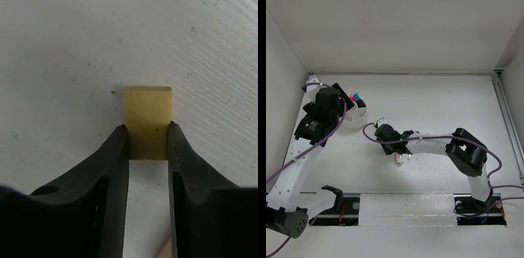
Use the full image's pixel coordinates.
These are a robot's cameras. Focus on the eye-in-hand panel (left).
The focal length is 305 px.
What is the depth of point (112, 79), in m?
0.147
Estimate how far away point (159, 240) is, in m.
0.167
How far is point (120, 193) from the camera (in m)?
0.087
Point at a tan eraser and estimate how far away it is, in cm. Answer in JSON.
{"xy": [147, 109], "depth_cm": 14.0}
